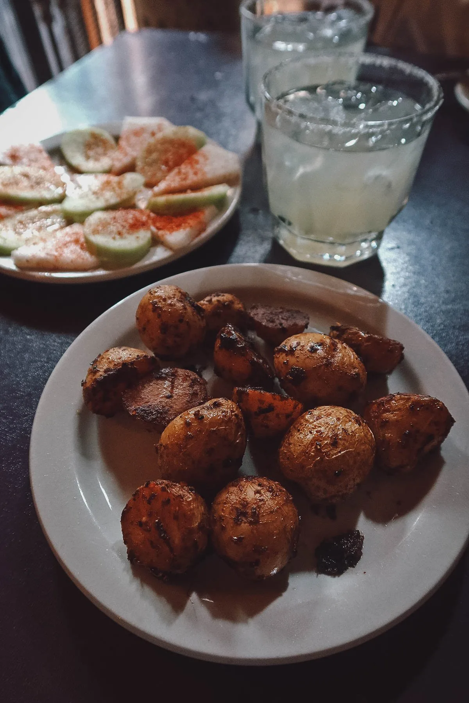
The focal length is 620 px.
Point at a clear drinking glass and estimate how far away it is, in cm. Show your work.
Position in the image: (342, 149)
Opposite edges: (311, 261), (370, 54)
Span in the image = sqrt((370 - 311)**2 + (261 - 54)**2) = 215 px
Actual span ~ 10.6 cm
Depth = focal length * actual span / span in the image = 620 * 10.6 / 215 = 30.6 cm
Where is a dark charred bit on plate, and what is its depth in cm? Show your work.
Position in the image: (339, 552)
Opposite edges: (317, 569), (363, 536)
Span in the image = sqrt((363 - 317)**2 + (569 - 536)**2) = 57 px
Actual span ~ 2.0 cm
Depth = focal length * actual span / span in the image = 620 * 2.0 / 57 = 21.8 cm
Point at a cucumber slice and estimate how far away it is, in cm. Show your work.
Position in the image: (101, 194)
Opposite edges: (62, 208), (143, 180)
Span in the image = sqrt((143 - 62)**2 + (208 - 180)**2) = 86 px
Actual span ~ 4.9 cm
Depth = focal length * actual span / span in the image = 620 * 4.9 / 86 = 35.3 cm
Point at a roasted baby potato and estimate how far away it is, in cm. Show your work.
Position in the image: (255, 527)
Opposite edges: (245, 476), (264, 578)
Span in the image = sqrt((264 - 245)**2 + (578 - 476)**2) = 104 px
Actual span ~ 3.4 cm
Depth = focal length * actual span / span in the image = 620 * 3.4 / 104 = 20.3 cm
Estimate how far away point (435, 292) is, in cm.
32.0
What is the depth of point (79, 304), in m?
0.31
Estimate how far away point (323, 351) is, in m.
0.24
